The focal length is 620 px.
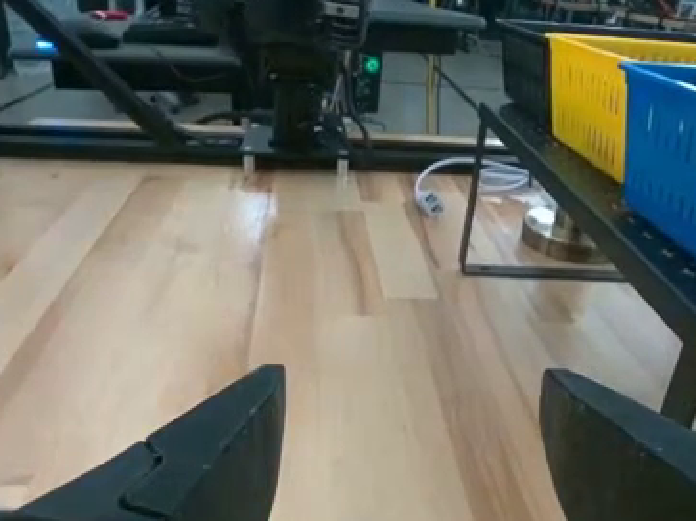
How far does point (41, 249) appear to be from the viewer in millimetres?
495

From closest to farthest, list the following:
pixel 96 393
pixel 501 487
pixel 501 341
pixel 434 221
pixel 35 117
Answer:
pixel 501 487
pixel 96 393
pixel 501 341
pixel 434 221
pixel 35 117

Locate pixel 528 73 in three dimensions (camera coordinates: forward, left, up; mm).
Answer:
(401, -117, 120)

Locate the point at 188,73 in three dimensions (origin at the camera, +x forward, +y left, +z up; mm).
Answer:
(1103, 276, 325)

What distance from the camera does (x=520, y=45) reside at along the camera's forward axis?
40.6cm

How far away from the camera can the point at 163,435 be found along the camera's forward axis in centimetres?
7.5

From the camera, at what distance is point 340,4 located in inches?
20.67

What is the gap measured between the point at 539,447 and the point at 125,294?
11.59 inches

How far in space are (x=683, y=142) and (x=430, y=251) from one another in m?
0.325

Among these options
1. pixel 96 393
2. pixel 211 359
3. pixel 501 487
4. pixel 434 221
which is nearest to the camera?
pixel 501 487

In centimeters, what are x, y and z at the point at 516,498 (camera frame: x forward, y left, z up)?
(28.9, -8.1, -11.4)

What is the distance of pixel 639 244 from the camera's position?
0.749 feet

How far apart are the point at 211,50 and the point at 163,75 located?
94 mm

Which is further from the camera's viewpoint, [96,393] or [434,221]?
[434,221]

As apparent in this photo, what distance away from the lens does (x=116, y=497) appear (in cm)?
6.1

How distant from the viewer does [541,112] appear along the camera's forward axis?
385 mm

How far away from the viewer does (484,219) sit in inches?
23.81

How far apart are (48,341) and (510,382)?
0.284 meters

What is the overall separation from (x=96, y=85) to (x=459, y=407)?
538 mm

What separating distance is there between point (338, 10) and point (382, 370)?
31.6 centimetres

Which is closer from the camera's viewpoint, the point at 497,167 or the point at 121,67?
the point at 497,167

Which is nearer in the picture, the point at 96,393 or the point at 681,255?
the point at 681,255

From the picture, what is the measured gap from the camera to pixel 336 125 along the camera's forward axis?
75.9 centimetres
